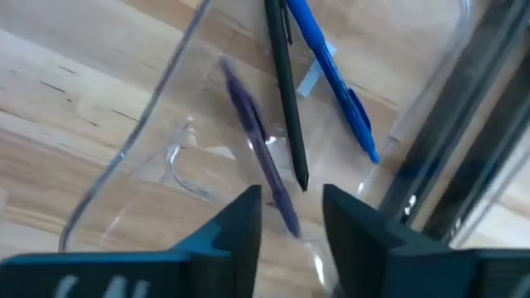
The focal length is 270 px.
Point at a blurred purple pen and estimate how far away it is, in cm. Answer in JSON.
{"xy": [257, 149], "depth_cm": 20.0}
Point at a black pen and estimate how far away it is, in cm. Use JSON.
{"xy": [285, 98], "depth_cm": 18.8}
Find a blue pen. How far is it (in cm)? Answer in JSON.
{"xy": [336, 83], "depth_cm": 18.8}
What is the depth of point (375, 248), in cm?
6.4
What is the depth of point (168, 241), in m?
0.20
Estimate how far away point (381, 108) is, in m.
0.21
